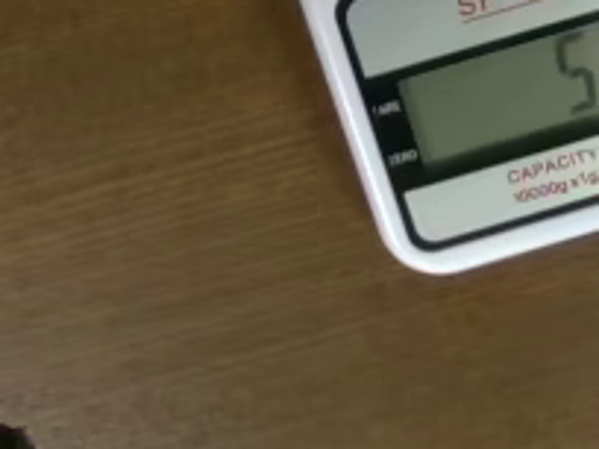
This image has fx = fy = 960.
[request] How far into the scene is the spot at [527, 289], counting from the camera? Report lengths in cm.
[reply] 21.3 cm, roughly.
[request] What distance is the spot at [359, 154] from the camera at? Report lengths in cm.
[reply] It's roughly 19.4 cm from the lens.
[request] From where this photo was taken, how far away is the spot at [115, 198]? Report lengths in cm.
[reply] About 22.3 cm from the camera.
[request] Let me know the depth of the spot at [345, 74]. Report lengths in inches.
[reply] About 7.4 in.
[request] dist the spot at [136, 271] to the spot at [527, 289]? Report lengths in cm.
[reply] Around 8.7 cm, point to point.
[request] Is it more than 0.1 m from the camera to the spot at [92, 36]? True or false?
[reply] true
